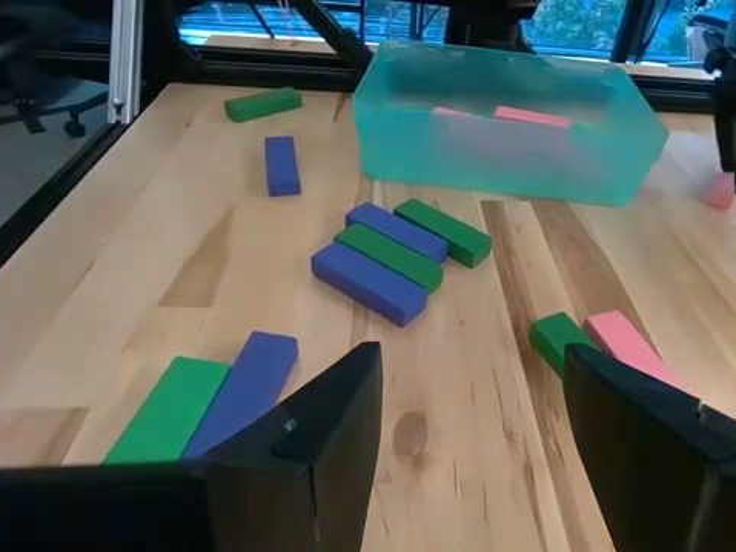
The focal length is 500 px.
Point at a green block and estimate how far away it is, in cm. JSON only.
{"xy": [168, 417], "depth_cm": 22.3}
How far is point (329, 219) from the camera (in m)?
0.379
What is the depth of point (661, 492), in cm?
7.1
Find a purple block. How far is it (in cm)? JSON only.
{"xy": [406, 232], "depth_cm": 34.6}
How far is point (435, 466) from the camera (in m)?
0.234
